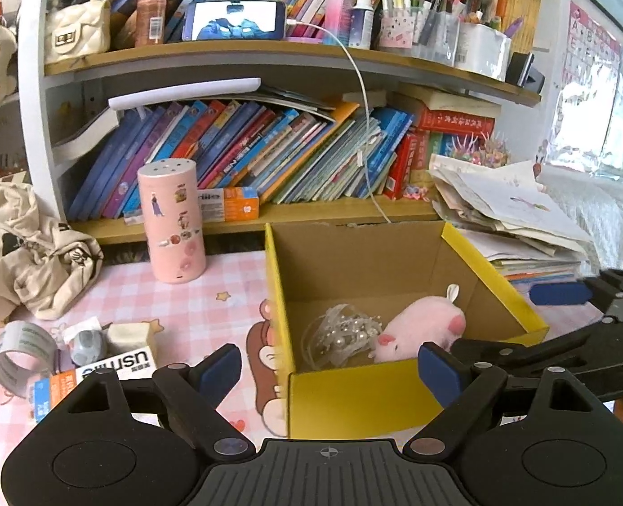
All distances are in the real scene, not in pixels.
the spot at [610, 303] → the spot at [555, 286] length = 0.065 metres
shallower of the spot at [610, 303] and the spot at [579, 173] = the spot at [610, 303]
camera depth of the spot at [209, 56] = 0.479 metres
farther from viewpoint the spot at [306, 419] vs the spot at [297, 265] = the spot at [297, 265]
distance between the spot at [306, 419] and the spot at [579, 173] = 1.552 metres
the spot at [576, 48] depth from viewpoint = 0.786 metres
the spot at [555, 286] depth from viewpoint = 0.213 metres
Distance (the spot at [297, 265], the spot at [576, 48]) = 1.333 metres
